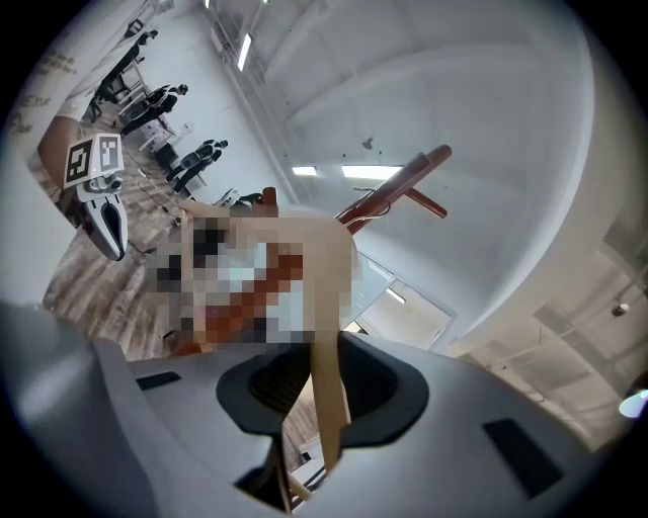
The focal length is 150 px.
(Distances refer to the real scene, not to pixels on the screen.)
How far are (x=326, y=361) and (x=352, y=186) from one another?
3749 millimetres

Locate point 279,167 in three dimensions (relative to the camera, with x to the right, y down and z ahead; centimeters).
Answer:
(-152.3, -289.8, 445.7)

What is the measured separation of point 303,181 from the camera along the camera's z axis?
4.74 m

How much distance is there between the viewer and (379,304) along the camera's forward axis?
14.600ft

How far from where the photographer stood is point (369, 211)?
0.635 feet

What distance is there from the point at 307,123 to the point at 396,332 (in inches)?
234.07

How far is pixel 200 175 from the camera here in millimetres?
3354

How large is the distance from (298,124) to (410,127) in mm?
3021

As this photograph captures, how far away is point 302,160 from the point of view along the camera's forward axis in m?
4.11

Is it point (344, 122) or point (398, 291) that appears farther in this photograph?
point (398, 291)

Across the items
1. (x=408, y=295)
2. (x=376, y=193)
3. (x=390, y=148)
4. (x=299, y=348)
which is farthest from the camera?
(x=408, y=295)

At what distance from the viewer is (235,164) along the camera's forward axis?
3.81m

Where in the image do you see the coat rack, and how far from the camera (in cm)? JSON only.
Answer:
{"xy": [406, 182], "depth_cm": 21.0}

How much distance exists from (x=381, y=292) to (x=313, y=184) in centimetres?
390.2

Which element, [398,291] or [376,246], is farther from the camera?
[398,291]

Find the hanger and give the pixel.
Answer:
(330,405)

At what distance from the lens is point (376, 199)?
201 millimetres

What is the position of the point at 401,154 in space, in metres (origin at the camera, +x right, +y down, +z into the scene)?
(1.232, -1.691, 2.108)

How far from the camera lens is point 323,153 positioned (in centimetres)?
338.7
